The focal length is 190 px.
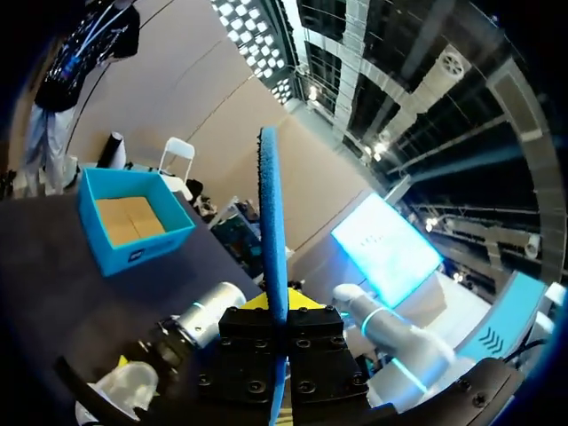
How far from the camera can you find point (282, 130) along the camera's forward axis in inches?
95.66

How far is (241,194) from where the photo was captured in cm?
249.7

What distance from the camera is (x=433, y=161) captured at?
390.6 centimetres

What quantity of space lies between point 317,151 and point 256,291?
6.171 feet

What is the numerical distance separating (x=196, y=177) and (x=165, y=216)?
2009 mm

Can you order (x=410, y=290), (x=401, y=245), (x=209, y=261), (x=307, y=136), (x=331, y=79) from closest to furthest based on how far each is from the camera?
1. (x=209, y=261)
2. (x=410, y=290)
3. (x=401, y=245)
4. (x=307, y=136)
5. (x=331, y=79)

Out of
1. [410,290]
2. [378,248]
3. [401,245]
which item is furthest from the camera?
[378,248]

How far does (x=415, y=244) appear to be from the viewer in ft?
4.349

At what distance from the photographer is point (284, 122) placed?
2432mm

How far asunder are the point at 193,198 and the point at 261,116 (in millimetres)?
1393

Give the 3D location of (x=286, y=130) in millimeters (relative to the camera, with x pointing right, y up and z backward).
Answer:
(54, 1211, -2409)

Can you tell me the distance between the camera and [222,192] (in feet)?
8.513

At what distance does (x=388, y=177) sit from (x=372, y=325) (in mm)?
7142

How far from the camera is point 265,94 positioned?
2.077 m

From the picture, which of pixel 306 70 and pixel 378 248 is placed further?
pixel 306 70

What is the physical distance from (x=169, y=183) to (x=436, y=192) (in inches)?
272.62

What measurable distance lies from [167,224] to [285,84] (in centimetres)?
724.3

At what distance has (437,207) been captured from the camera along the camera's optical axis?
468.6 cm

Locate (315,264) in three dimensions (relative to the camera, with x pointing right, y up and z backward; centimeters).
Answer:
(38.3, -55.0, -210.1)

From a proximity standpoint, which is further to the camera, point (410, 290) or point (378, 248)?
point (378, 248)

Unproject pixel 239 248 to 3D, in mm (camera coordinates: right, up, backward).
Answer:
(-433, -318, -1835)

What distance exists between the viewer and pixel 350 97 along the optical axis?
4.437 metres

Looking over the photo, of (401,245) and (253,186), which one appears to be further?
(253,186)
